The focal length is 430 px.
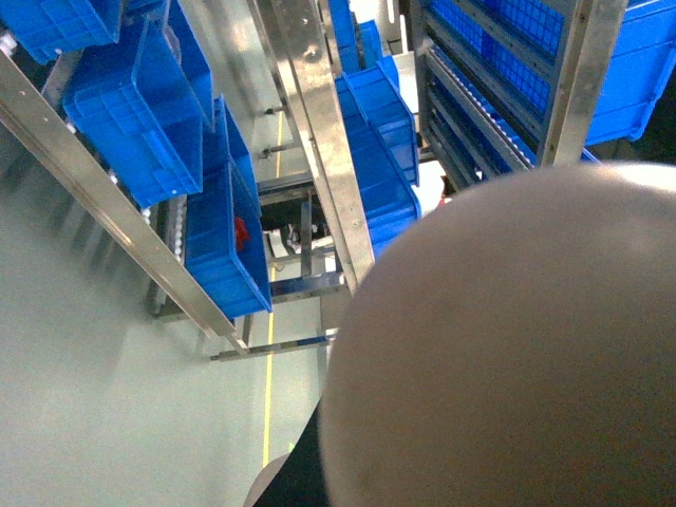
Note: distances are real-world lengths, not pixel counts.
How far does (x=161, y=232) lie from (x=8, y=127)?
16.76 inches

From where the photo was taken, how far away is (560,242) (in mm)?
70

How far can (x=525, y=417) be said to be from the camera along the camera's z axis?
0.06m

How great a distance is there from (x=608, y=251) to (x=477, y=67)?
130.9 centimetres

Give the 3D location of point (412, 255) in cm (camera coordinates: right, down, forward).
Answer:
(1.3, -0.2, 8.4)

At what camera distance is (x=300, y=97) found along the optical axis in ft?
2.68

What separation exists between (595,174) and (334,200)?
3.116ft

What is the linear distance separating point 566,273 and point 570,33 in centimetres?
86.9

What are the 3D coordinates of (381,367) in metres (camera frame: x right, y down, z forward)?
(0.006, 0.018, 0.076)

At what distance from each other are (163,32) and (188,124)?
251 millimetres

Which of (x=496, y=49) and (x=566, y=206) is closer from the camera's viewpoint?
(x=566, y=206)

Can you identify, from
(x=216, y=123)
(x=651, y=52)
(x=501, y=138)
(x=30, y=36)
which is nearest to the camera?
(x=30, y=36)

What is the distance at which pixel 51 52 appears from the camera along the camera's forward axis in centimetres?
80.4

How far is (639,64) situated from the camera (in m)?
1.01

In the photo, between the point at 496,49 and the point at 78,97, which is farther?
the point at 496,49

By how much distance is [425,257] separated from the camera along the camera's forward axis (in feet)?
0.27

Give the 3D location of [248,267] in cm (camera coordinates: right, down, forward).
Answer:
(-36.8, 0.5, 156.4)

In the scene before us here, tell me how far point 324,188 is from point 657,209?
0.95 m

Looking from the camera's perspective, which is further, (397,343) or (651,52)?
(651,52)

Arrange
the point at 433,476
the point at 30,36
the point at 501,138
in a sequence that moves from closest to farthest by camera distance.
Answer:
the point at 433,476
the point at 30,36
the point at 501,138

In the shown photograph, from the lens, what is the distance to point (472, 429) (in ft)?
0.21

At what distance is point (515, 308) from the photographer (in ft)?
0.22

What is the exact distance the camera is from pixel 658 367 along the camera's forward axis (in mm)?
58
